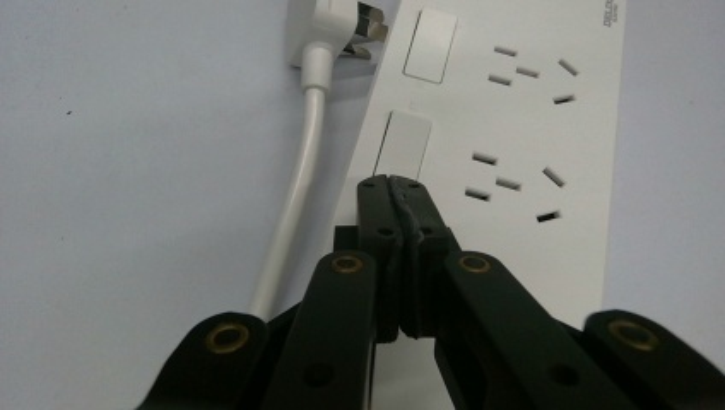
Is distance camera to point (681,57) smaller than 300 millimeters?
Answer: Yes.
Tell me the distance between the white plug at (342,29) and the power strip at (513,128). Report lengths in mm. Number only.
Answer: 68
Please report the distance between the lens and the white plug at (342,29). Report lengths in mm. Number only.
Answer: 130
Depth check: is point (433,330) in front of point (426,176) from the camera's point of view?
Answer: Yes.
